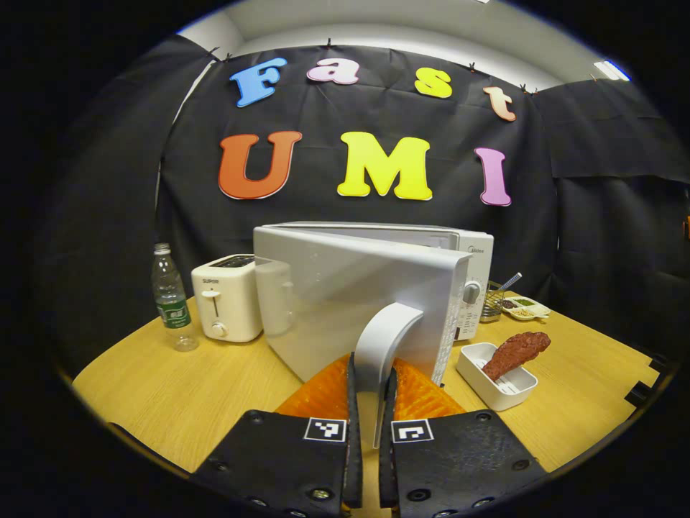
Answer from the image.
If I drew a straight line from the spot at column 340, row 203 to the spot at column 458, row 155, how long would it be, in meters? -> 0.521
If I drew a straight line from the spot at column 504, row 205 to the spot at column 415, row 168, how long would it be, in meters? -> 0.421
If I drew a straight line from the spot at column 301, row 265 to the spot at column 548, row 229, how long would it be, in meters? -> 1.158
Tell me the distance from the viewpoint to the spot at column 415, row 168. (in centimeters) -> 75.6
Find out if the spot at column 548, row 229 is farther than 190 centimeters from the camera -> Nope
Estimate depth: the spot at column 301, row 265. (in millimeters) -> 210
